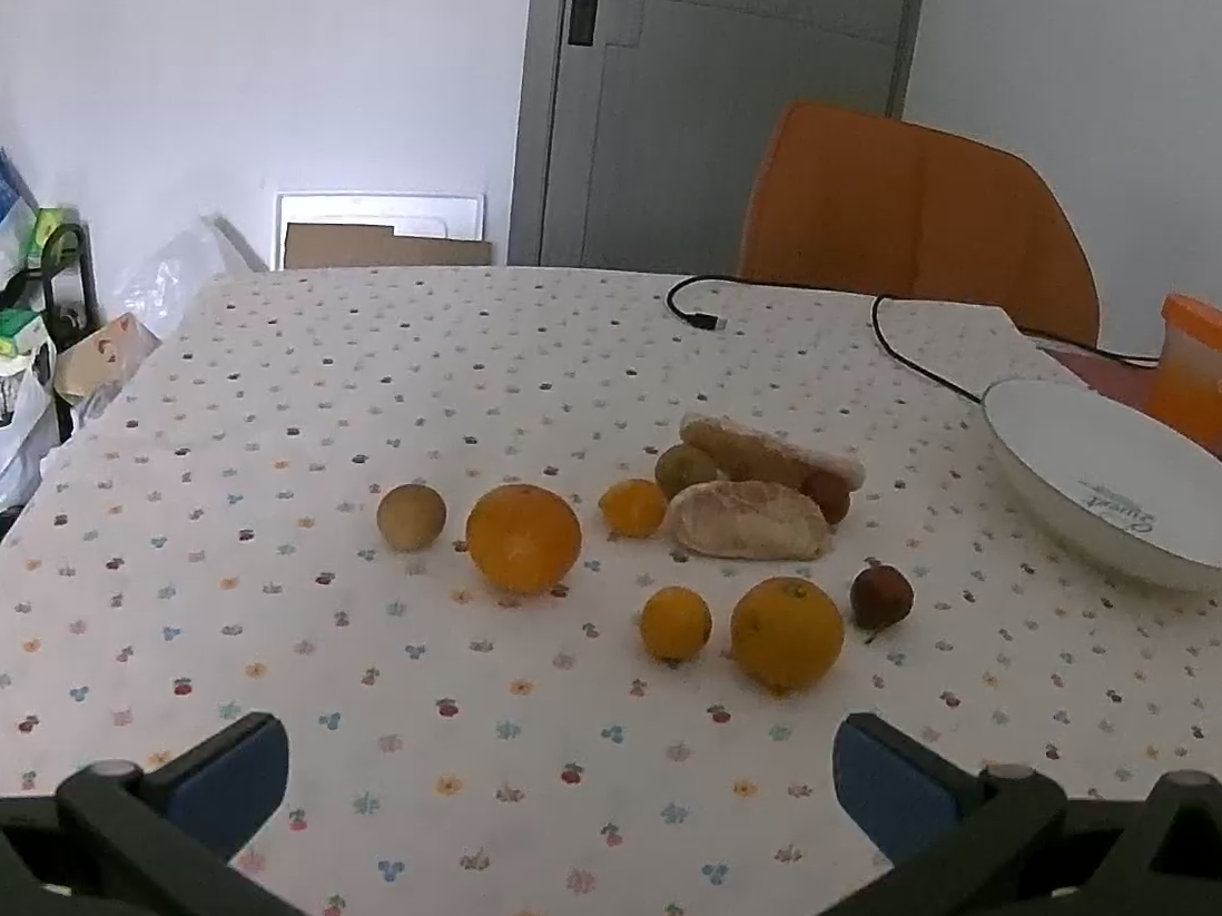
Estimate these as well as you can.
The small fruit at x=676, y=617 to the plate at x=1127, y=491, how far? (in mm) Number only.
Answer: 350
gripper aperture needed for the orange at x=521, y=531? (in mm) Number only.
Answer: 42
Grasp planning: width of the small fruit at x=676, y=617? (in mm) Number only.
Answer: 25
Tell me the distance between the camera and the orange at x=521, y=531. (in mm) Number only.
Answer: 298
